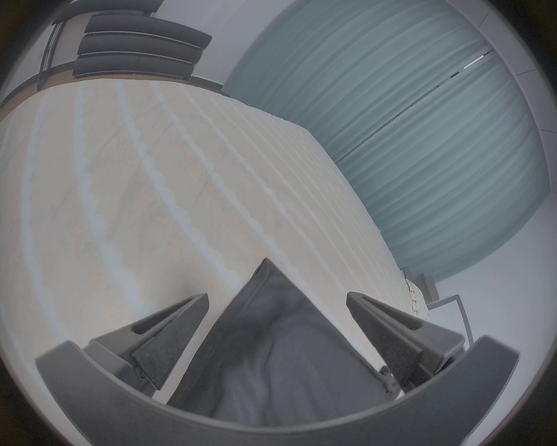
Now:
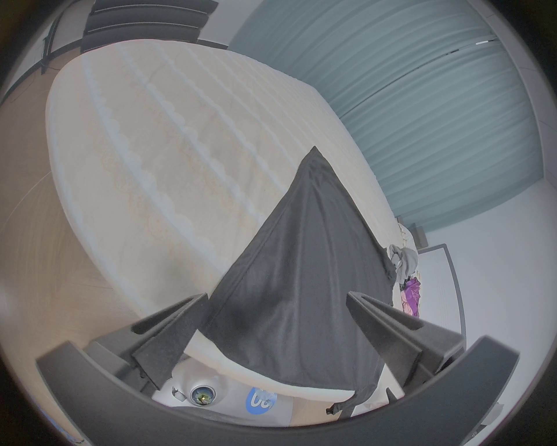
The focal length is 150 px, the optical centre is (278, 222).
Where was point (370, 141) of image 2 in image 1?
[372, 187]
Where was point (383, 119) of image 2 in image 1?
[386, 161]
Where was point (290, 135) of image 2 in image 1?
[196, 252]
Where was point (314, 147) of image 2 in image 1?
[267, 261]
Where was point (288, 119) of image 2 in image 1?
[215, 199]
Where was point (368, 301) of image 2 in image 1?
on the gripper
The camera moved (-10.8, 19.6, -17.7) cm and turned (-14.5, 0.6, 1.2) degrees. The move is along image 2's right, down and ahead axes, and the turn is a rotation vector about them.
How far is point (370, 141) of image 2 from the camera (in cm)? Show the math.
Same point in image 1: (372, 187)
Lens distortion: too large to triangulate
Depth: about 123.1 cm
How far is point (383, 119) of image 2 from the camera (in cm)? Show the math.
Same point in image 1: (386, 161)
Lens distortion: too large to triangulate
Depth: about 104.5 cm
